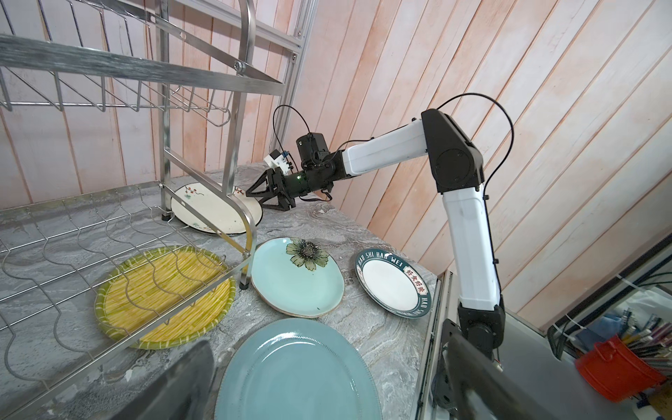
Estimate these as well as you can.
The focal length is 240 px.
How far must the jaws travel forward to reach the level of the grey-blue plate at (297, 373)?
152 millimetres.
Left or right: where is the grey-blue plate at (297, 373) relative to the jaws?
Left, judging by the image.
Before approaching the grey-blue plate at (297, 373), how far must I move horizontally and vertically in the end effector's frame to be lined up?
You'd move 43 millimetres left and 261 millimetres down.
